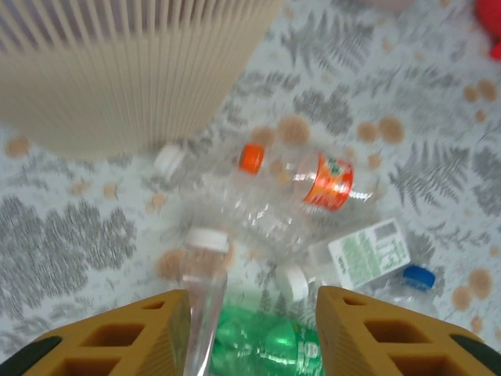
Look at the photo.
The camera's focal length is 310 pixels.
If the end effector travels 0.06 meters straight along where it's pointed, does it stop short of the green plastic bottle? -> yes
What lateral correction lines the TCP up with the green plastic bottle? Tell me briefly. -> 0.004 meters to the right, roughly.
